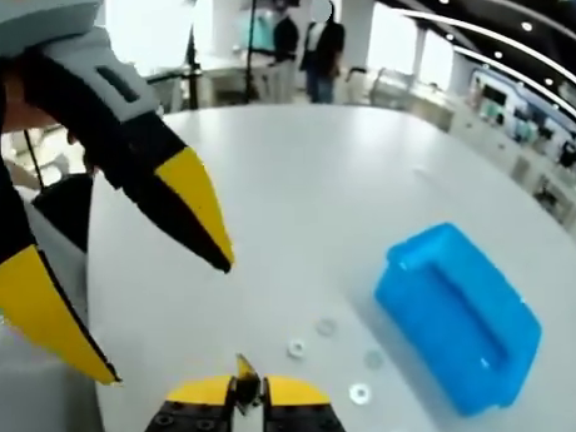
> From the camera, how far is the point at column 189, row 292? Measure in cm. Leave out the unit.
21
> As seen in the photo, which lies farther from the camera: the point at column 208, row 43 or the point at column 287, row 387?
point at column 208, row 43
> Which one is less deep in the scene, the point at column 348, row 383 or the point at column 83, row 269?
point at column 348, row 383
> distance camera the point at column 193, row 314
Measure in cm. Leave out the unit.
19
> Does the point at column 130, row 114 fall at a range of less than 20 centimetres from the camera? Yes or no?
yes
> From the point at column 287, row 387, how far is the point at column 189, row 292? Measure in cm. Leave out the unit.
15
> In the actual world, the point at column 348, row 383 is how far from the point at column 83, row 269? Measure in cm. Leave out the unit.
27
